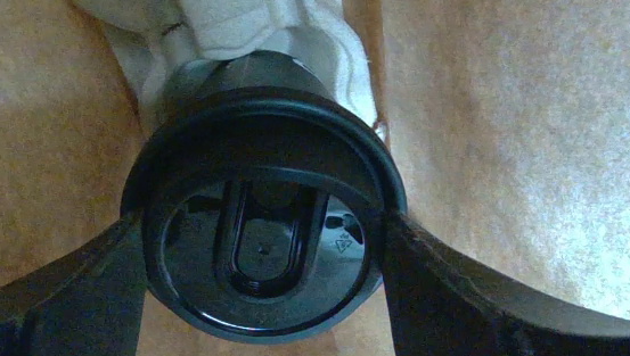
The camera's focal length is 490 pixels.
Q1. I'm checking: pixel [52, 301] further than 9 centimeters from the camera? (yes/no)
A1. no

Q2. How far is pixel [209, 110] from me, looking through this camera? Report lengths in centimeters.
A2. 12.9 centimeters, roughly.

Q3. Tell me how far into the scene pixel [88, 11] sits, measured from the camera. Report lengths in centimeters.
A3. Somewhere near 18.7 centimeters.

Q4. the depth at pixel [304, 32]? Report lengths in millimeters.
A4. Around 206 millimeters.

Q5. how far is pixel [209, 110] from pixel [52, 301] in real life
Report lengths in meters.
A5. It's about 0.070 meters.

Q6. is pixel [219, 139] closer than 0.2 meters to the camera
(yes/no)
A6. yes

